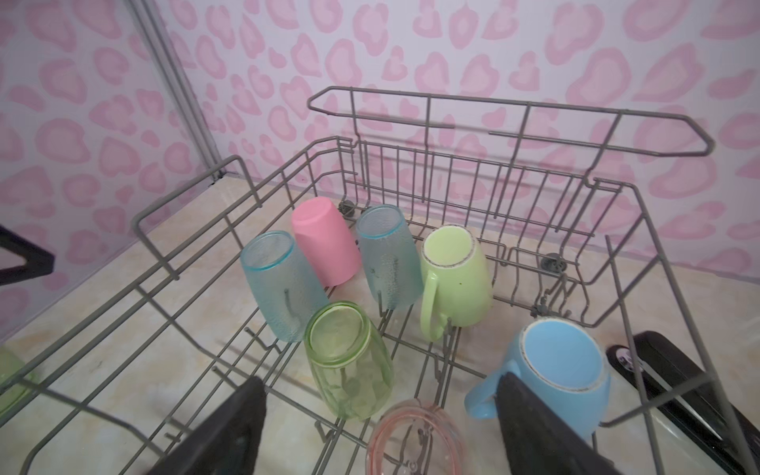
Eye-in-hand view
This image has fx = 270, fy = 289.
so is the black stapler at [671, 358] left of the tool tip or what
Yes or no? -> No.
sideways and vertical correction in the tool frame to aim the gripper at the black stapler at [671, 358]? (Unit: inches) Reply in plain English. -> To center the black stapler at [671, 358] on the tool axis, the gripper moves 12.7 inches to the right and 5.9 inches down.
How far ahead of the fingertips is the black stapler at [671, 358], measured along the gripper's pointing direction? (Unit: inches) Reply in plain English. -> The gripper's remaining advance to be level with the black stapler at [671, 358] is 5.4 inches.
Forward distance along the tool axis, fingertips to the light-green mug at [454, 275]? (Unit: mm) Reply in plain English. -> Moving straight along its axis, the tool tip reaches the level of the light-green mug at [454, 275] after 166 millimeters.
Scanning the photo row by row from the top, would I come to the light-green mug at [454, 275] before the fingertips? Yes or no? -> Yes.
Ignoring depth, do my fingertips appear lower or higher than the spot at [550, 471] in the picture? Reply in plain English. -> In the picture, the fingertips appear higher than the spot at [550, 471].
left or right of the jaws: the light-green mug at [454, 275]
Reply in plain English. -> To line up with the light-green mug at [454, 275], the gripper must shift right.
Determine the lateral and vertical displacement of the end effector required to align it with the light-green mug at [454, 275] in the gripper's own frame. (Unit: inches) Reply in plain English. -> In the gripper's own frame, pointing the fingers straight at the light-green mug at [454, 275] calls for a shift of 3.2 inches to the right and 2.6 inches down.
